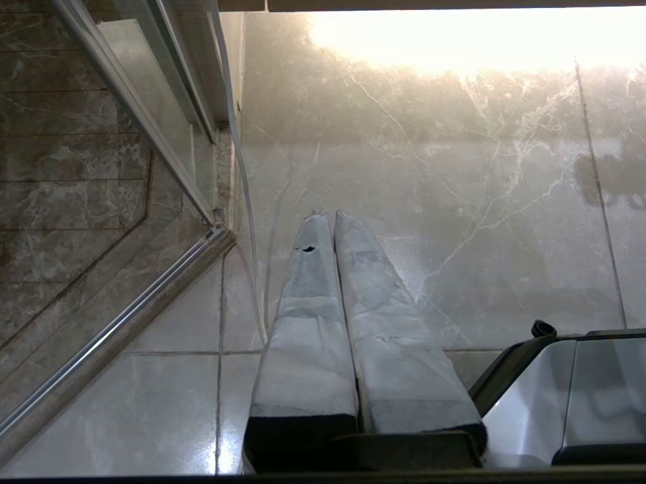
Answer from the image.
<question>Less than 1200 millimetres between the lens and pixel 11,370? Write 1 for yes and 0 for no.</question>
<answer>1</answer>
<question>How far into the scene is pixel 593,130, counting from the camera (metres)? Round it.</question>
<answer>0.73 metres from the camera.</answer>
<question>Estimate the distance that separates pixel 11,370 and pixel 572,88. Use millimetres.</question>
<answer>Somewhere around 970 millimetres.</answer>
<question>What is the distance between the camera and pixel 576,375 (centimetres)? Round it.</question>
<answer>Maybe 39 centimetres.</answer>
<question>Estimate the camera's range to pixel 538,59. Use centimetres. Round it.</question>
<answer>76 centimetres from the camera.</answer>
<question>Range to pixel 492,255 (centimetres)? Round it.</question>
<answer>Estimated at 67 centimetres.</answer>
